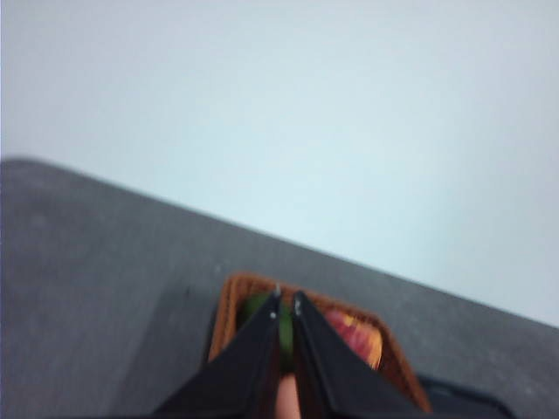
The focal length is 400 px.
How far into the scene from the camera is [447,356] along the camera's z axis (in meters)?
0.582

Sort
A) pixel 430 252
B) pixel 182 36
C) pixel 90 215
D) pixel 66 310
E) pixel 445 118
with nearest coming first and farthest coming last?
pixel 66 310 < pixel 90 215 < pixel 182 36 < pixel 445 118 < pixel 430 252

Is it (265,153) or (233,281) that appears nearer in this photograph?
(233,281)

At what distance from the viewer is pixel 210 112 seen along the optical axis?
2.245 ft

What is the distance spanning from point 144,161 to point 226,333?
46.9 centimetres

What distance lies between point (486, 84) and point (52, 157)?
0.768 meters

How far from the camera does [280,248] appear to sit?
74.4 cm

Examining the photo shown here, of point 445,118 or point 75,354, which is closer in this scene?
point 75,354

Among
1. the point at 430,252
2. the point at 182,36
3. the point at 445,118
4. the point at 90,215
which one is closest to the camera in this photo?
the point at 90,215

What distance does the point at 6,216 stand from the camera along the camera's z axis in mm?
492

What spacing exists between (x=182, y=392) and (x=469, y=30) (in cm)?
75.1

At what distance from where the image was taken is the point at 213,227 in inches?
28.34

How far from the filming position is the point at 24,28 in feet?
2.027

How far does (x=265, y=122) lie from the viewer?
69.8cm

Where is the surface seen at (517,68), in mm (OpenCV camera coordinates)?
(394, -245, 694)

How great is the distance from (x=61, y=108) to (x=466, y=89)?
693mm

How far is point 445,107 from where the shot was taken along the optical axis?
0.709 m

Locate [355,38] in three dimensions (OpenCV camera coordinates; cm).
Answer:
(10.6, -28.2, 66.0)

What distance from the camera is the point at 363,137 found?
0.719 metres

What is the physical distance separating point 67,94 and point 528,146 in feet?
2.691

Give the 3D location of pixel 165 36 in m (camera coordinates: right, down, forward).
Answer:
(-0.200, -0.276, 0.637)

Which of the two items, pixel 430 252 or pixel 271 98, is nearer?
pixel 271 98

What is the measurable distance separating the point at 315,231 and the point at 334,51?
0.330 meters
